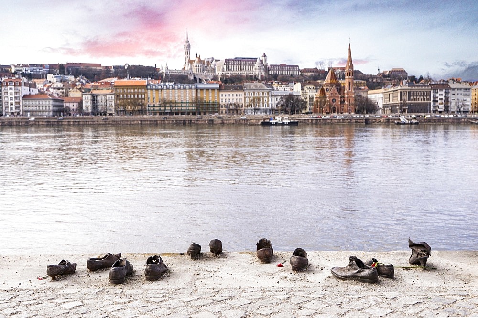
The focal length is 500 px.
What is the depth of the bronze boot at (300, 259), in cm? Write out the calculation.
Edges: (299, 247), (299, 271)
True size ≈ 25.3 cm
Apparent size = 271 - 247 = 24 px
Depth = focal length · true size / apparent size = 500 · 25.3 / 24 = 527.1 cm
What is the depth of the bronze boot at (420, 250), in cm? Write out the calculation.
Edges: (422, 241), (422, 266)
True size ≈ 28.0 cm
Apparent size = 266 - 241 = 25 px
Depth = focal length · true size / apparent size = 500 · 28.0 / 25 = 560.0 cm
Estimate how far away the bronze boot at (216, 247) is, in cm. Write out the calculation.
Edges: (215, 238), (215, 256)
True size ≈ 21.3 cm
Apparent size = 256 - 238 = 18 px
Depth = focal length · true size / apparent size = 500 · 21.3 / 18 = 591.7 cm
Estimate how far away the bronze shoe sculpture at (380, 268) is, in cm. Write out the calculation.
Edges: (364, 262), (394, 273)
True size ≈ 31.6 cm
Apparent size = √((394 - 364)² + (273 - 262)²) = 32 px
Depth = focal length · true size / apparent size = 500 · 31.6 / 32 = 493.8 cm
